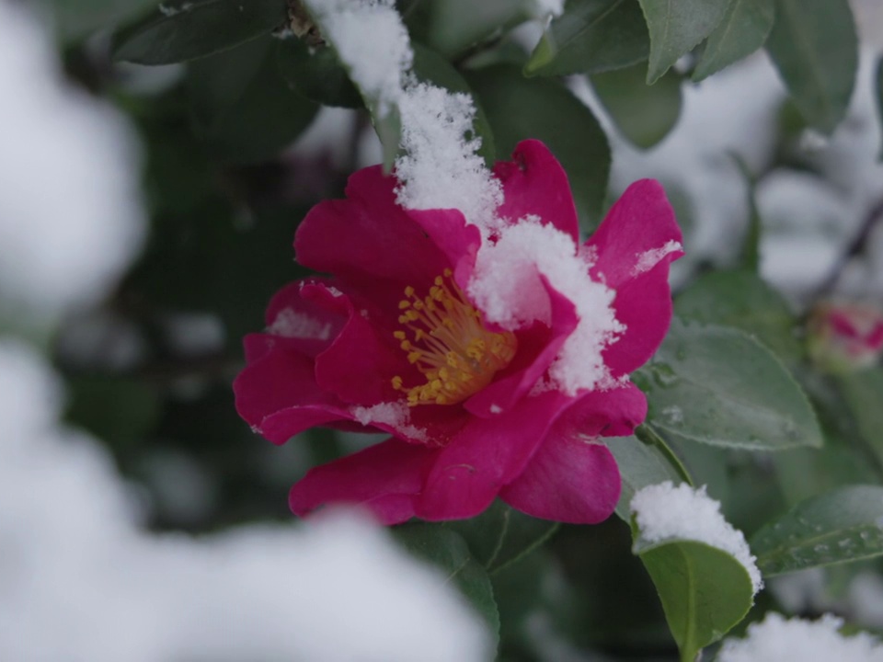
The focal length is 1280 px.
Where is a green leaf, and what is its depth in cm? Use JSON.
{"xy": [725, 392], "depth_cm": 21.5}
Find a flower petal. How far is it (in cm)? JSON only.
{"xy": [636, 269], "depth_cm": 19.1}
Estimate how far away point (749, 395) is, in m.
0.217
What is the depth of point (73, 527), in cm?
17.3
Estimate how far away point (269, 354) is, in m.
0.206
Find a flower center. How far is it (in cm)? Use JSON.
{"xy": [449, 345], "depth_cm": 21.3}
